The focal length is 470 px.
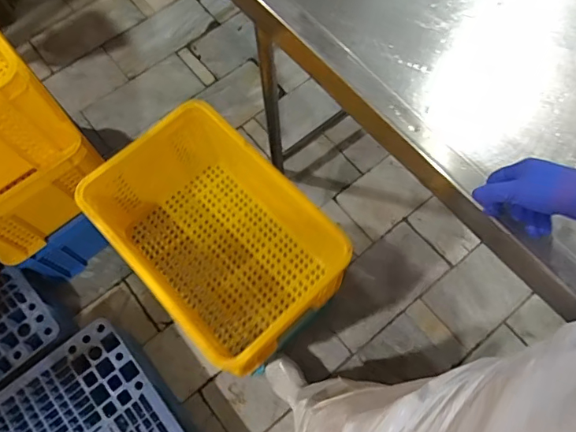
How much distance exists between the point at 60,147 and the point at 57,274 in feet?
1.722

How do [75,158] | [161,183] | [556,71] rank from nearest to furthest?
[556,71]
[75,158]
[161,183]

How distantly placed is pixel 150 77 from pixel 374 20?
105.6cm

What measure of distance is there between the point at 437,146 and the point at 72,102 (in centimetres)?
147.2

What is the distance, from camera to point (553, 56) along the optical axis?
0.713 m

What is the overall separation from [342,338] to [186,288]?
0.475m

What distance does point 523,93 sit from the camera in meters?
0.693

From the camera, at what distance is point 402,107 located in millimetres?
619

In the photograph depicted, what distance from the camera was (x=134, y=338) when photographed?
1.358m

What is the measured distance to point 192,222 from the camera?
1.218 meters

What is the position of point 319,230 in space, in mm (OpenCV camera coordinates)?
(66, 31, 994)

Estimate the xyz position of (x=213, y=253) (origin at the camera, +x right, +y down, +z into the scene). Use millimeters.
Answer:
(-188, 94, 1188)

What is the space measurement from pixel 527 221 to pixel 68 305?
1.299 metres

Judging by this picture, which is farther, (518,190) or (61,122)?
(61,122)

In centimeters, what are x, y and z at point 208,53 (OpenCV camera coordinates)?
(-28.7, -58.7, 170.4)

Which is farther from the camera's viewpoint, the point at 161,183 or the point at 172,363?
the point at 172,363

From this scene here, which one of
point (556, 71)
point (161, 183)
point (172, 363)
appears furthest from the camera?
point (172, 363)

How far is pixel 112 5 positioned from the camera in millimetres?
1769

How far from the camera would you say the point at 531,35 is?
2.373 ft

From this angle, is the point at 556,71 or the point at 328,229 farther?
the point at 328,229

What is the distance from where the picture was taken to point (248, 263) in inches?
46.41

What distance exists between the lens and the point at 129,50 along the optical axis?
5.693 ft

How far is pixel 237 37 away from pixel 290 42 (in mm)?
1106
